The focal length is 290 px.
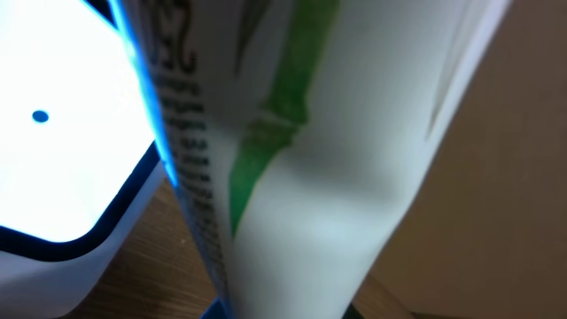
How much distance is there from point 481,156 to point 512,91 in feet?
0.208

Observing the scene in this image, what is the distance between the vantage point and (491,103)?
17.7 centimetres

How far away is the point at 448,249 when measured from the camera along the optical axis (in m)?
0.346

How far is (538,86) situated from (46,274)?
24.5cm

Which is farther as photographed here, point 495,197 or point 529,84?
point 495,197

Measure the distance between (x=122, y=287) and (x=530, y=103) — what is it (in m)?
0.265

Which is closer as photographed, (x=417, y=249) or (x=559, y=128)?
(x=559, y=128)

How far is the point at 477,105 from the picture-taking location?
0.594 feet

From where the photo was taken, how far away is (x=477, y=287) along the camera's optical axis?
0.415m

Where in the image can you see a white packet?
(292, 168)

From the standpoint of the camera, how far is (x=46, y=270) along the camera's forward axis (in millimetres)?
93

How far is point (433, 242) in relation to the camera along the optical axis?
1.115 ft

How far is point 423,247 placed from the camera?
13.94 inches

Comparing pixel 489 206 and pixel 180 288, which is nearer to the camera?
pixel 180 288

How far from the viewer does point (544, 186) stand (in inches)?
8.92

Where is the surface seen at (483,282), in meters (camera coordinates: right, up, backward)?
(0.282, -0.173, -0.396)

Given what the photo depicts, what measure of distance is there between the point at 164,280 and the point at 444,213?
0.264 m

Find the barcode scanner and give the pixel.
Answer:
(61, 133)

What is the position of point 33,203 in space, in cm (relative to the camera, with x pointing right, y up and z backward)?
(-7.9, -1.4, -9.0)
